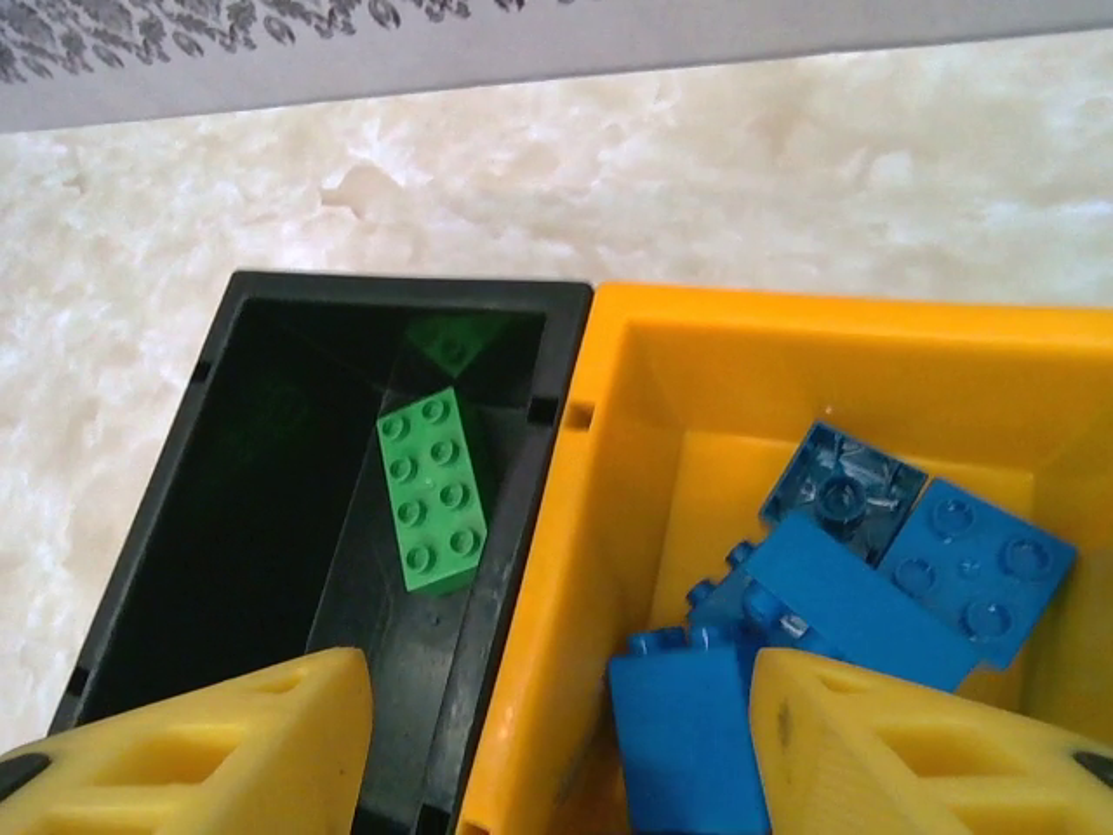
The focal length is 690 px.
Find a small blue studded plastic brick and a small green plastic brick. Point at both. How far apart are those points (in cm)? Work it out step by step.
Small blue studded plastic brick: at (983, 569), depth ≈ 15.1 cm
Small green plastic brick: at (426, 456), depth ≈ 23.2 cm
Offset across the image ≈ 14.1 cm
Depth offset = 23.2 - 15.1 = 8.1 cm
Distance = √(offset across the image² + depth offset²) = √(14.1² + 8.1²) = 16.3 cm
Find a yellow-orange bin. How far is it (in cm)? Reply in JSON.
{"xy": [701, 387], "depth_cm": 18.6}
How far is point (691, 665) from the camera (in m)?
0.159
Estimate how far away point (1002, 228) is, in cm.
21.5
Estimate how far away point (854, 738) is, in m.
0.066
